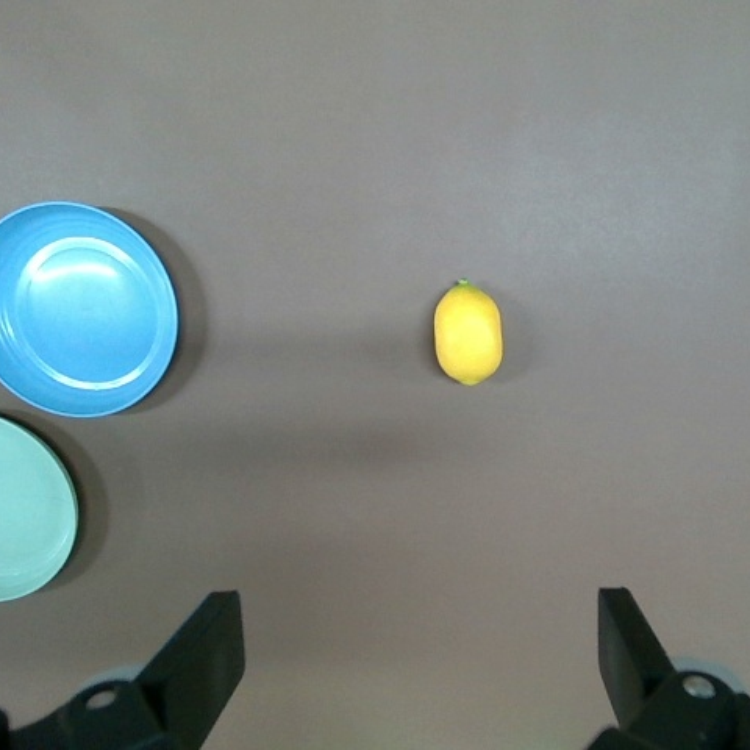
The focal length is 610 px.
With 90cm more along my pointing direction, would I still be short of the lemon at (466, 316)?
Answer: no
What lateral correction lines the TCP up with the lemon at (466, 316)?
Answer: It comes to 1.8cm right.
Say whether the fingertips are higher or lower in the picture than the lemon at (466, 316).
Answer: The fingertips are lower in the picture.
